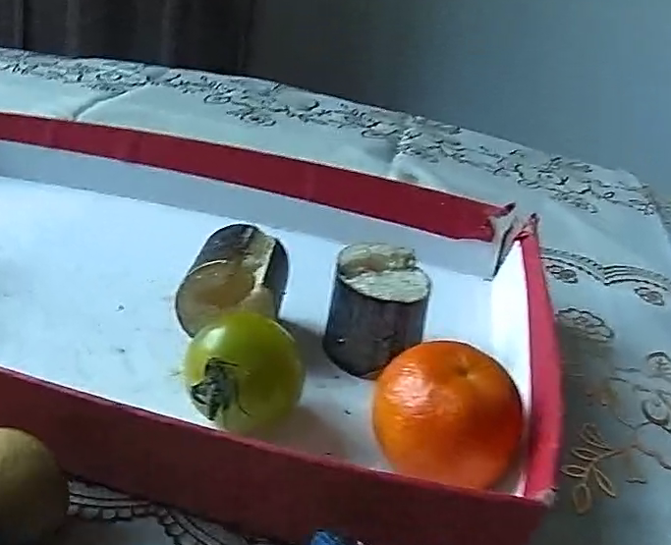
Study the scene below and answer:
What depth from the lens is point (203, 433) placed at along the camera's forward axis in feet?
0.519

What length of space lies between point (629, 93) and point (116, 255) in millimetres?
945

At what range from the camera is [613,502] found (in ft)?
0.725

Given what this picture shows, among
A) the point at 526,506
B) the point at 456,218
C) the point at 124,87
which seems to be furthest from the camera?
the point at 124,87

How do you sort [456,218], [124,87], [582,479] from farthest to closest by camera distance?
[124,87] → [456,218] → [582,479]

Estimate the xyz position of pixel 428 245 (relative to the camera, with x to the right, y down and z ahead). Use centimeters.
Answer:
(4.2, -1.2, 33.0)

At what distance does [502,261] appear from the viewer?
0.326m

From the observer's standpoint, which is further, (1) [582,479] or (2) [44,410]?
(1) [582,479]

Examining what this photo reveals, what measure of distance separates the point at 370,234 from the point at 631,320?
140 mm

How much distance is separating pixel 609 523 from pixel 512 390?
6.0 cm

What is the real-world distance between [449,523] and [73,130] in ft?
0.870

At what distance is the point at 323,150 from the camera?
479 mm

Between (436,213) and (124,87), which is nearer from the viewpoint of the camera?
(436,213)

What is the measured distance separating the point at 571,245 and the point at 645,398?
15.6cm

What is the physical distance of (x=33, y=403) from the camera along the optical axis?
0.163m

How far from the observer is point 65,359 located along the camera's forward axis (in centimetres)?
22.3

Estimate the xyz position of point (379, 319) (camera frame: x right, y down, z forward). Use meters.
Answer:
(0.015, 0.015, 0.240)

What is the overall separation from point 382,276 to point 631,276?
0.209 meters

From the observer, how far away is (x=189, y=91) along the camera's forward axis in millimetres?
540

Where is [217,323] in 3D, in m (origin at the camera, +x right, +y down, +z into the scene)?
(-0.033, 0.014, 0.205)

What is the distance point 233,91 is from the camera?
22.89 inches

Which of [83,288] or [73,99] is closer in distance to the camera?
[83,288]

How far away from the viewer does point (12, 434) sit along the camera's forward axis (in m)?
0.153
